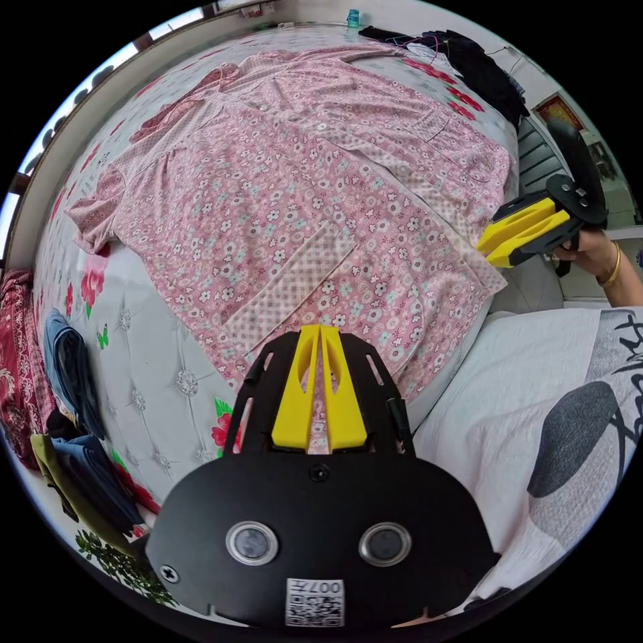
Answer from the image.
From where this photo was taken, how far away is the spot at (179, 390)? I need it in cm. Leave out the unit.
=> 17.0
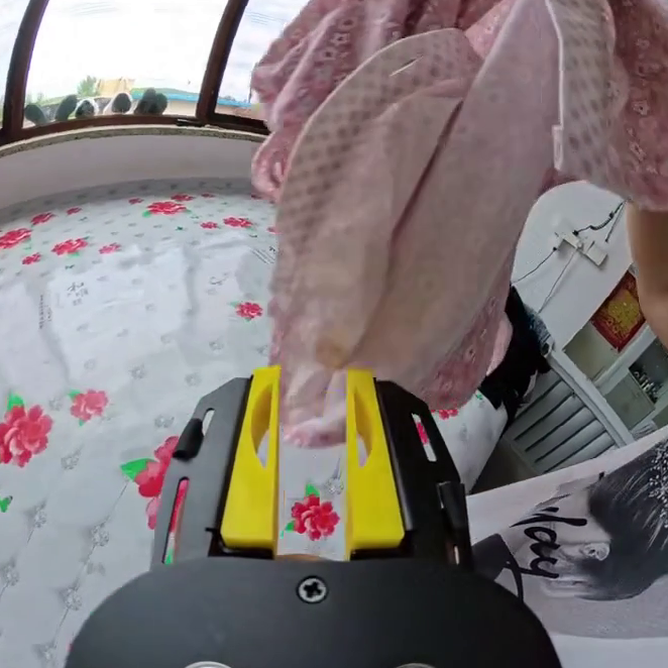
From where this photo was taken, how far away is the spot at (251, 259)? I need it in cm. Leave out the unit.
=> 90.1
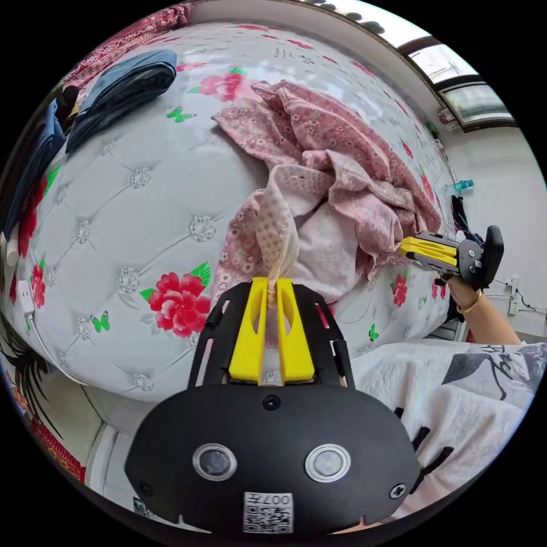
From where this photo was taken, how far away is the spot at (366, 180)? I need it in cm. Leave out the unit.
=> 15.6
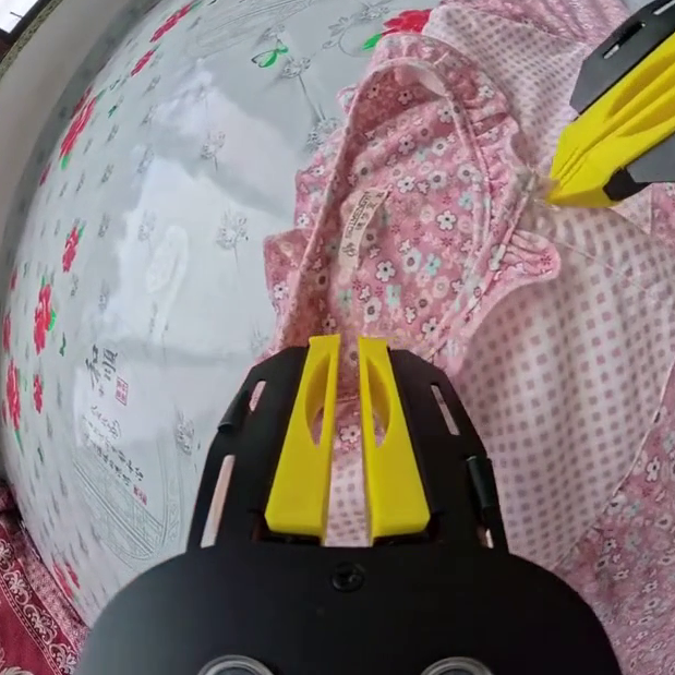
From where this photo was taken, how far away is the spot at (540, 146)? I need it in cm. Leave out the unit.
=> 13.5
